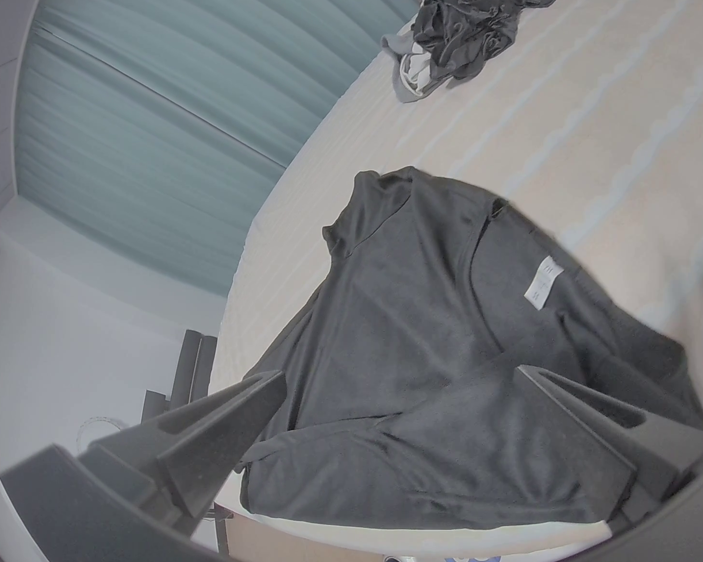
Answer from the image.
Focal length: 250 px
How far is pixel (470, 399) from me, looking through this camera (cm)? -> Roughly 14.4 cm from the viewpoint.
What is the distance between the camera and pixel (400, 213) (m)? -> It's roughly 0.290 m from the lens.
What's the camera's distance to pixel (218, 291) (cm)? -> It's roughly 259.6 cm from the lens.
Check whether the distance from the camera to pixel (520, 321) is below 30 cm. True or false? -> True.
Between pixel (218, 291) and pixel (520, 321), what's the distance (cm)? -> I'd say 290.5 cm.
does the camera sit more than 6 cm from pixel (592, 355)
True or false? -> True.
